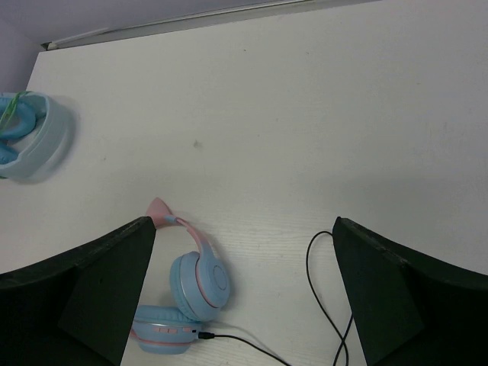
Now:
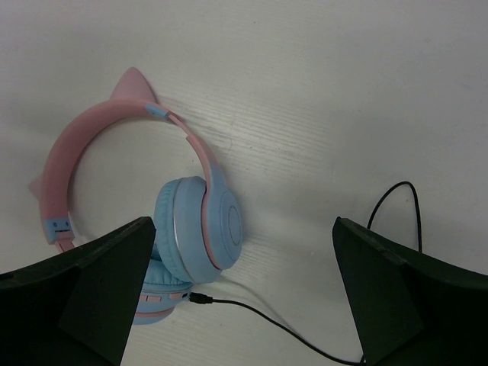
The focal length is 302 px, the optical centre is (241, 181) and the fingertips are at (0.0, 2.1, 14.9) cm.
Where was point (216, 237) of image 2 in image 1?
[206, 284]
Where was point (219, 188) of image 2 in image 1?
[207, 255]
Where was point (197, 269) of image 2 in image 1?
[197, 306]
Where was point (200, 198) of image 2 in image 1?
[194, 262]
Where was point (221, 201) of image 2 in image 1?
[207, 262]
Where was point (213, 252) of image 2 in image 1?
[206, 294]
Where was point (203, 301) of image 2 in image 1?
[207, 337]
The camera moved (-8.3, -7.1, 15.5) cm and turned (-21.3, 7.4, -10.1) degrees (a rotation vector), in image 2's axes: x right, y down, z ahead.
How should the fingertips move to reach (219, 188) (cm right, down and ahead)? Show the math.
Same point in image 1: (207, 255)
Lens distortion: small
Corrected for the turn = (207, 255) rotated by (21.3, -7.4, 10.1) degrees = (165, 131)
Disparity in y = 131 - 188 = -57 px
Pixels from centre = 131 - 181 = -50 px
Depth = (focal length × move down - pixels from centre × move ahead) / disparity = (302 × (-7.1) - (-50) × 15.5) / (-57) = (-2144.2 - (-775)) / (-57) = -1369.2 / (-57) = 24.0 cm
Right of the camera = (x - centre x) × depth / focal length = (219 - 241) × 24.0 / 302 = -1.7 cm
Down from the camera = (y - centre y) × depth / focal length = (188 - 181) × 24.0 / 302 = 0.6 cm
Offset = (right, down, depth) - fingertips = (-1.7, 0.6, 24.0) - (0.0, 2.1, 14.9) = (-1.7, -1.5, 9.1) cm
Would closing now pinch that exact spot? no
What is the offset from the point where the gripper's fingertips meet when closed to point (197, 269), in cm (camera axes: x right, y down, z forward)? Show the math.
Same point in image 1: (197, 306)
Lens distortion: small
Corrected for the turn = (197, 306) rotated by (21.3, -7.4, 10.1) degrees = (150, 177)
Disparity in y = 177 - 269 = -92 px
Pixels from centre = 177 - 181 = -4 px
Depth = (focal length × move down - pixels from centre × move ahead) / disparity = (302 × (-7.1) - (-4) × 15.5) / (-92) = (-2144.2 - (-62)) / (-92) = -2082.2 / (-92) = 22.6 cm
Right of the camera = (x - centre x) × depth / focal length = (197 - 241) × 22.6 / 302 = -3.3 cm
Down from the camera = (y - centre y) × depth / focal length = (269 - 181) × 22.6 / 302 = 6.6 cm
Offset = (right, down, depth) - fingertips = (-3.3, 6.6, 22.6) - (0.0, 2.1, 14.9) = (-3.3, 4.5, 7.7) cm
Would closing now pinch that exact spot? no
